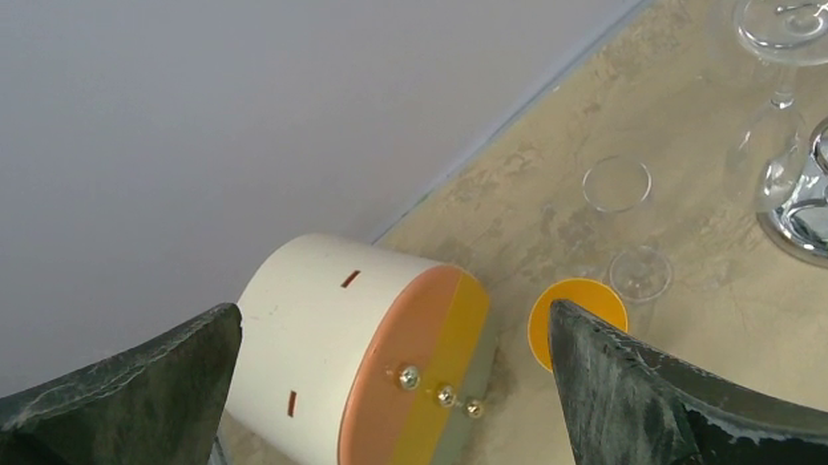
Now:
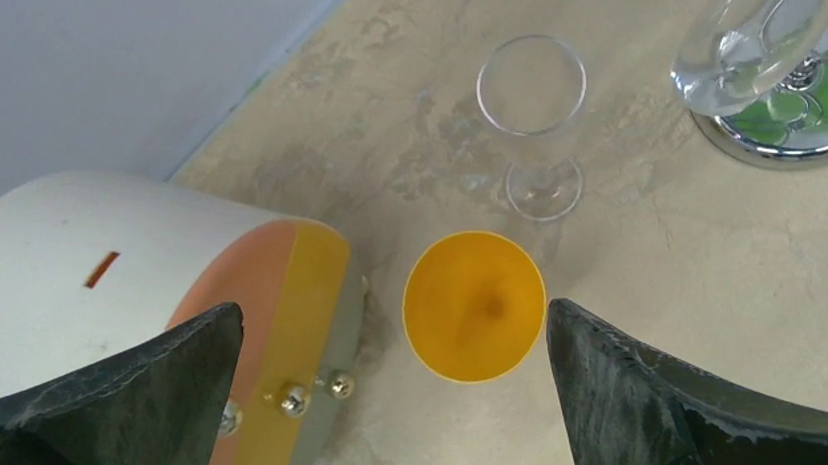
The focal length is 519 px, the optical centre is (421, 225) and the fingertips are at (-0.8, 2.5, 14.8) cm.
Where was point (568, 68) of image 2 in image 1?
[639, 172]
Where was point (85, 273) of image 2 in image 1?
[341, 280]
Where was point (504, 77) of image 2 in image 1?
[600, 179]
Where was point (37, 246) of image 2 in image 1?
[311, 266]
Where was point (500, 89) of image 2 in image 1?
[596, 184]
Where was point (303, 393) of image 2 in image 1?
[452, 391]
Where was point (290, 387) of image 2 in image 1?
[444, 385]
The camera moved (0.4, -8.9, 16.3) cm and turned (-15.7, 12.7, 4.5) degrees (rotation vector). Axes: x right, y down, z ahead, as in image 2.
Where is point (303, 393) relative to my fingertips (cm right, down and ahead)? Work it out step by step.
In image 1: (452, 391)
Lens distortion: small
Corrected for the turn = (452, 391) rotated by (15.7, -12.7, -4.5) degrees = (344, 246)
Shift in y = 246 − 393 = -147 px
Pixels from centre = 246 − 225 = 21 px
Depth = (focal length × move down − pixels from centre × move ahead) ÷ shift = (519 × (-8.9) − 21 × 16.3) ÷ (-147) = (-4619.1 − 342.3) ÷ (-147) = -4961.4 ÷ (-147) = 33.8 cm
Right of the camera = (x − centre x) × depth ÷ focal length = (303 − 421) × 33.8 ÷ 519 = -7.7 cm
Down from the camera = (y − centre y) × depth ÷ focal length = (393 − 225) × 33.8 ÷ 519 = 10.9 cm
From the fingertips = (right, down, depth) − fingertips = (-7.7, 10.9, 33.8) − (-0.8, 2.5, 14.8) = (-6.9, 8.4, 19.0) cm
Between the fingers? no
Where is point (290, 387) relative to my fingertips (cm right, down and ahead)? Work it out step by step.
In image 1: (444, 385)
Lens distortion: small
Corrected for the turn = (444, 385) rotated by (15.7, -12.7, -4.5) degrees = (336, 241)
Shift in y = 241 − 387 = -146 px
Pixels from centre = 241 − 225 = 16 px
Depth = (focal length × move down − pixels from centre × move ahead) ÷ shift = (519 × (-8.9) − 16 × 16.3) ÷ (-146) = (-4619.1 − 260.8) ÷ (-146) = -4879.9 ÷ (-146) = 33.4 cm
Right of the camera = (x − centre x) × depth ÷ focal length = (290 − 421) × 33.4 ÷ 519 = -8.4 cm
Down from the camera = (y − centre y) × depth ÷ focal length = (387 − 225) × 33.4 ÷ 519 = 10.4 cm
From the fingertips = (right, down, depth) − fingertips = (-8.4, 10.4, 33.4) − (-0.8, 2.5, 14.8) = (-7.6, 7.9, 18.6) cm
Between the fingers? no
